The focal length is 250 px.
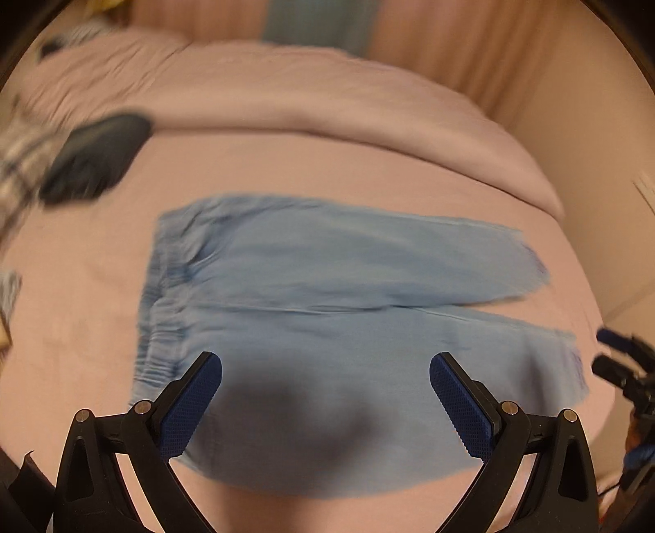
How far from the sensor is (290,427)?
18.7 centimetres

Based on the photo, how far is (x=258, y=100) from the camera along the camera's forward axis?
1.293 ft

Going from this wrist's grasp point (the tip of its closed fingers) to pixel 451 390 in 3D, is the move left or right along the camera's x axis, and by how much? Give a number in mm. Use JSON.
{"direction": "right", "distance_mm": 50}

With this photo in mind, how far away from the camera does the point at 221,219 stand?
0.27 m

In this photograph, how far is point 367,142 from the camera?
18.56 inches

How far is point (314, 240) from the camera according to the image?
295 mm

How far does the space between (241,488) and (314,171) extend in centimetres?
42.3

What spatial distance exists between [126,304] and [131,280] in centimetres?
3.1

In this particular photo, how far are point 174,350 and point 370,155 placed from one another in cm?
45.9

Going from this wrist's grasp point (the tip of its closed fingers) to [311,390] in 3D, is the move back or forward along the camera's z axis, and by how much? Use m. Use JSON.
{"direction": "forward", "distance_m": 0.078}

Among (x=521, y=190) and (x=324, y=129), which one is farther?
(x=521, y=190)

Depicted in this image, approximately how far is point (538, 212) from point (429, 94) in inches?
21.82

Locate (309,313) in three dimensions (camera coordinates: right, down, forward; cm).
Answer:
(-1.7, 3.3, 24.9)

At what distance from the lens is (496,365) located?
256mm

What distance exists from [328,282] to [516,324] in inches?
11.34

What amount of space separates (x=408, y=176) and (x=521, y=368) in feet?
1.25

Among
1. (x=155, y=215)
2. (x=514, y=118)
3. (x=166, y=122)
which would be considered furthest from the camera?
(x=514, y=118)

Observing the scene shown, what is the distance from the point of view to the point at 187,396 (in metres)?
0.08

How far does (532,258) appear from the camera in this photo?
0.41m

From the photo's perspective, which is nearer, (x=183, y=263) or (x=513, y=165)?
(x=183, y=263)

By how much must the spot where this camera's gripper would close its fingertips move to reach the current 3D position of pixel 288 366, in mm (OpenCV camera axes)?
(-34, 43, 86)

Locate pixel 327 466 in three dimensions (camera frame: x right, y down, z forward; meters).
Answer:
(0.001, 0.157, 0.174)

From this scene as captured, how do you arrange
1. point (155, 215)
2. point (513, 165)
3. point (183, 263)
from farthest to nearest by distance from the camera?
1. point (513, 165)
2. point (155, 215)
3. point (183, 263)

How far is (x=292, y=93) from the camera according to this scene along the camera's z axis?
409 mm

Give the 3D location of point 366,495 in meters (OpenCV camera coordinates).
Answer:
(0.035, 0.189, 0.162)

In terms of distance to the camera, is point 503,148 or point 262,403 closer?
point 262,403

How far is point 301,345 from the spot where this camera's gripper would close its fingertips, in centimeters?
10.5
